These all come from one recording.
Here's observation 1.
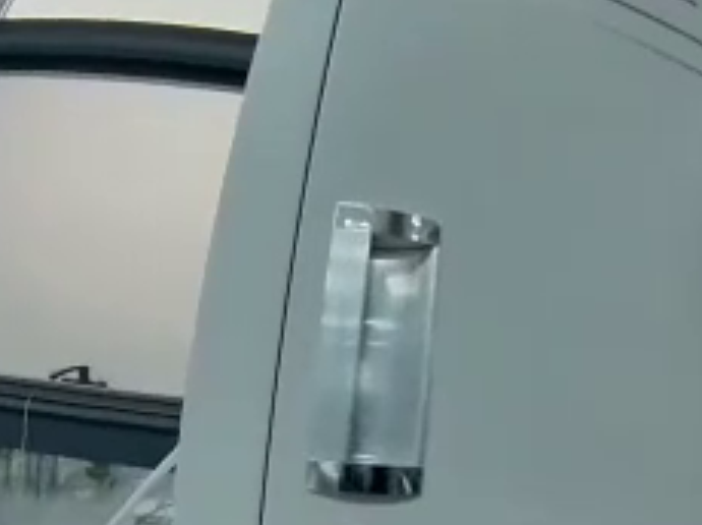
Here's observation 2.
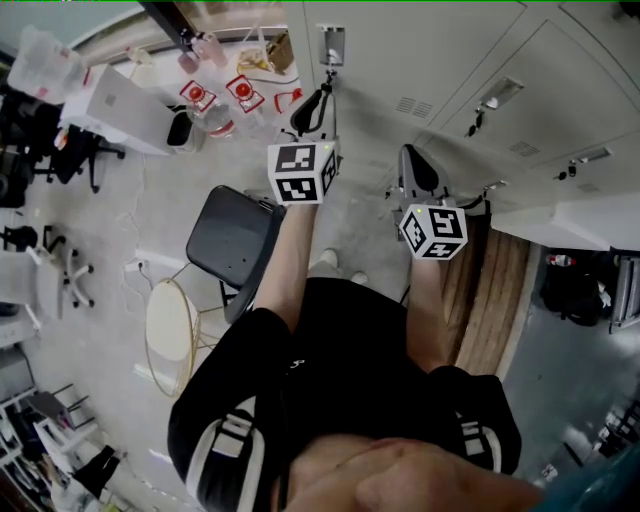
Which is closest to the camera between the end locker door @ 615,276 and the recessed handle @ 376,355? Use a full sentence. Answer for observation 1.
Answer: Measured from the camera, the closer of the end locker door @ 615,276 and the recessed handle @ 376,355 is the recessed handle.
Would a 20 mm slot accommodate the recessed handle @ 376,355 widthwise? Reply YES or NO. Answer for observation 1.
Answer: NO
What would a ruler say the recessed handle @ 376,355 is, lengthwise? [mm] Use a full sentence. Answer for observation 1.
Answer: End to end, the recessed handle @ 376,355 spans about 110 mm.
